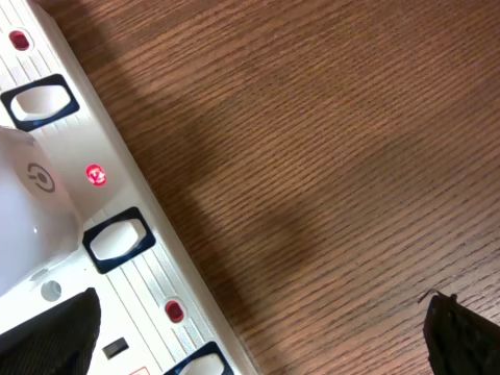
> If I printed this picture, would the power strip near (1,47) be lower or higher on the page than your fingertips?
higher
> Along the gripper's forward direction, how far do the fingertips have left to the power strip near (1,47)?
52 millimeters
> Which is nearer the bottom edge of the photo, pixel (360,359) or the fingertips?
pixel (360,359)
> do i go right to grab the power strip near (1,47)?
no
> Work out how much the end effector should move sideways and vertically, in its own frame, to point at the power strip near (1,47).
left 90 millimeters, up 67 millimeters
